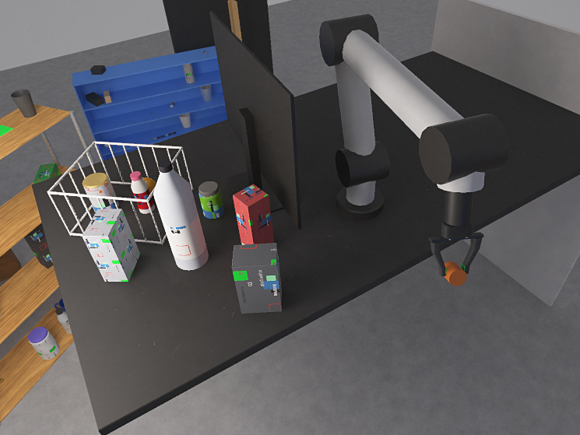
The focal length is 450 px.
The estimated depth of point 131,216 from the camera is 136.6 cm.
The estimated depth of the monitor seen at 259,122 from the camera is 118.2 cm.
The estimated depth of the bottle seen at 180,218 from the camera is 107.2 cm.
